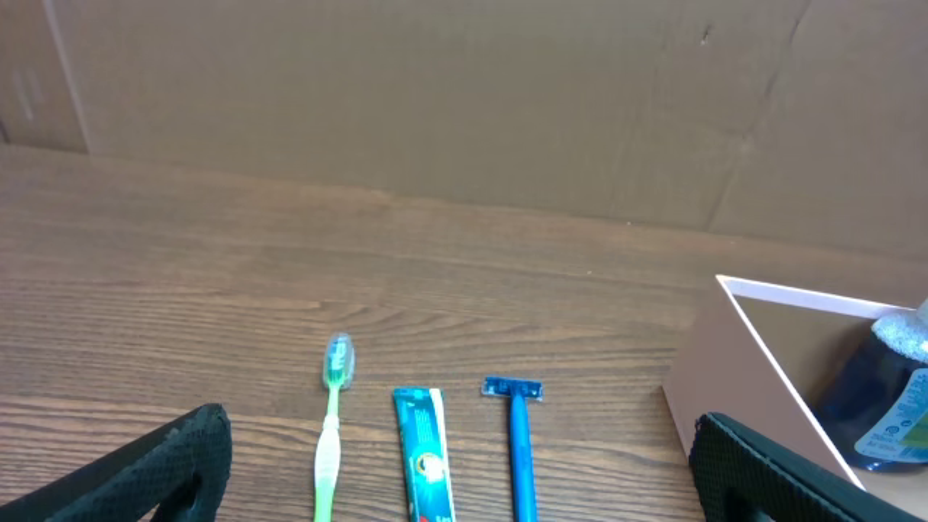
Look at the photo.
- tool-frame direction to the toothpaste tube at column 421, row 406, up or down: Down.
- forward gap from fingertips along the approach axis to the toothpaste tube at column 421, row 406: 0.159 m.
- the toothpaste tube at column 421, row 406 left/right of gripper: Left.
